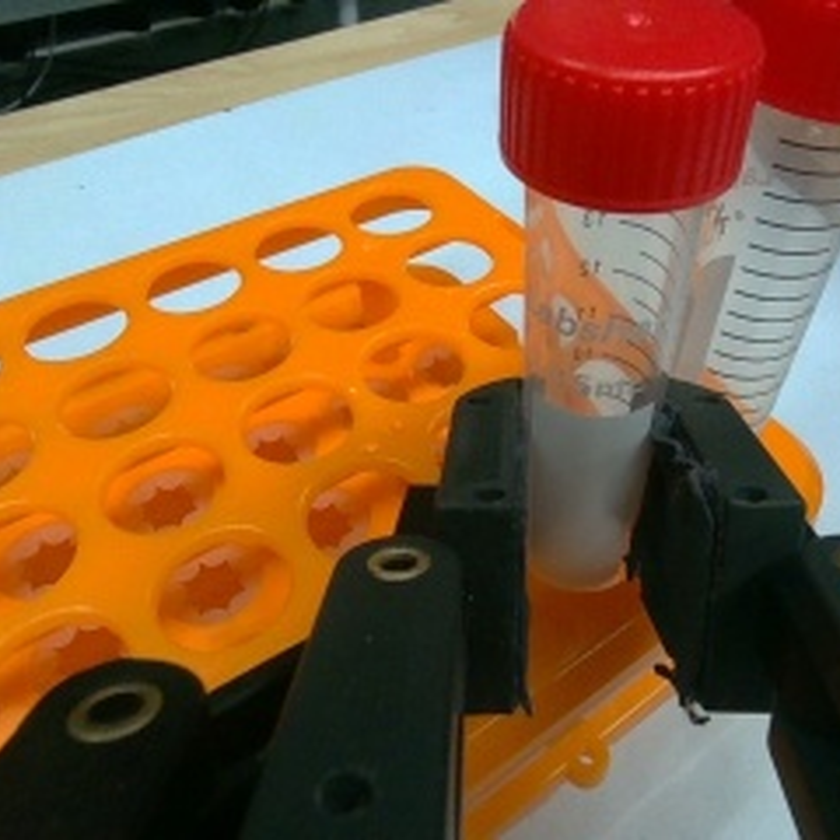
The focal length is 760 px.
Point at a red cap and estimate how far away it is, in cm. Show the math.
Pixel: (631, 71)
Endpoints: (502, 106), (754, 106)
Apparent size = 754 - 502 = 252 px
Real size: about 1.7 cm
Distance from the camera = focal length * real size / apparent size = 760 * 1.7 / 252 = 5.1 cm
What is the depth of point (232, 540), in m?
0.11
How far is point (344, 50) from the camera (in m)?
0.39
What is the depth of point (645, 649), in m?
0.09
